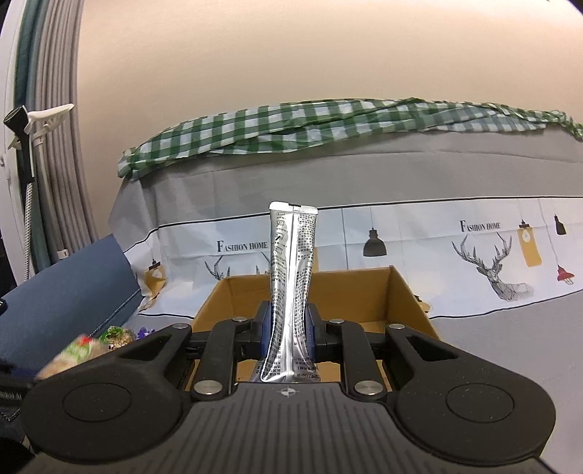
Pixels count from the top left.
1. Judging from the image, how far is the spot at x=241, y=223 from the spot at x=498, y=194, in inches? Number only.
27.4
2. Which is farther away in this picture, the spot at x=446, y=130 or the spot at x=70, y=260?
spot at x=446, y=130
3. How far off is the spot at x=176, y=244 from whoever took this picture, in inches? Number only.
26.6
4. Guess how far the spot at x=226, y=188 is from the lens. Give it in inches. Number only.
26.4
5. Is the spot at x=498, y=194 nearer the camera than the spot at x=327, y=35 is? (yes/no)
Yes.
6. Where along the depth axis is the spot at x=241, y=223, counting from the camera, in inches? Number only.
26.5
